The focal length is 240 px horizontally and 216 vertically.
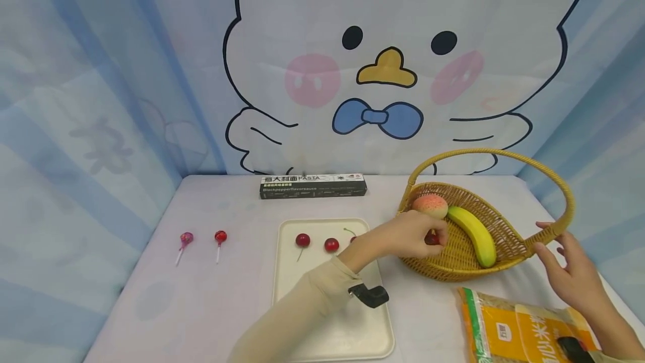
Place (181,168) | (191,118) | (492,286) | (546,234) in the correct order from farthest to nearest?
(181,168)
(191,118)
(492,286)
(546,234)

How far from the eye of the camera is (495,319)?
1.411 ft

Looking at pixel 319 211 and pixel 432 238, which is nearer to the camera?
pixel 432 238

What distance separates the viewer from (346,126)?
605mm

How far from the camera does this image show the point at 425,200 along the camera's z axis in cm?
57.2

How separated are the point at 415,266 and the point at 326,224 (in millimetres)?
218

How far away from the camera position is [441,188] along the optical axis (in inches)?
24.17

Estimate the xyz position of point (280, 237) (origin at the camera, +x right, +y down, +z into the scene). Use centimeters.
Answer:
(-9.4, 13.9, 56.8)

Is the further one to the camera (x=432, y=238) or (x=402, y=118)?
(x=402, y=118)

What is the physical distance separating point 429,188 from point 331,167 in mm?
271

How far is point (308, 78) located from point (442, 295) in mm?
548

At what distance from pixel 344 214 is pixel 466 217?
291mm

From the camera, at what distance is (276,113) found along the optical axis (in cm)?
56.7

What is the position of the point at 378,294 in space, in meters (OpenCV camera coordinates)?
(0.088, 0.185, 0.368)

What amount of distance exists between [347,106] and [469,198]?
37.9 cm

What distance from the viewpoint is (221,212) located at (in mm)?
618

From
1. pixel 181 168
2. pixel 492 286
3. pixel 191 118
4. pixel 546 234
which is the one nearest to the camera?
pixel 546 234

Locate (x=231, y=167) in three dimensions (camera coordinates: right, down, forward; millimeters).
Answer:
(-250, -51, 683)

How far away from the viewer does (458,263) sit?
526mm

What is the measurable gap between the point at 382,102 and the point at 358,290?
1.448 ft

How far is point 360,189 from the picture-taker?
2.146 feet

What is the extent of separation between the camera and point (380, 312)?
1.511 feet
